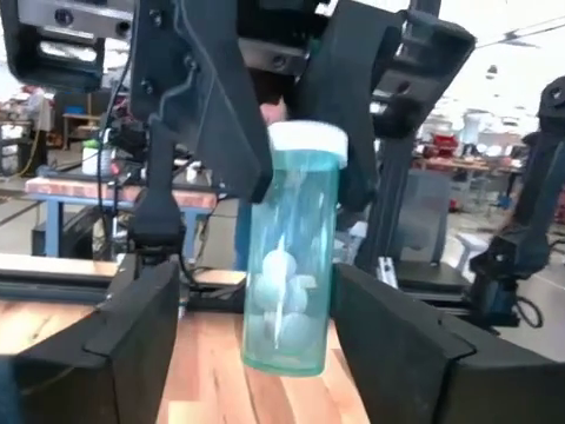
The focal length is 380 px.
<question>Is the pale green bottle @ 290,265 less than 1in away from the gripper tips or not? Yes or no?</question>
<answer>Yes</answer>
